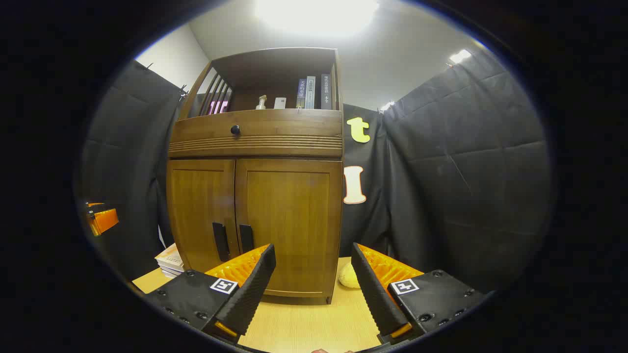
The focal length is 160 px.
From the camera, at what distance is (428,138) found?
0.67 m

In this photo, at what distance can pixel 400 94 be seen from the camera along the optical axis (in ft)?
3.34

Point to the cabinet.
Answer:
[255, 171]
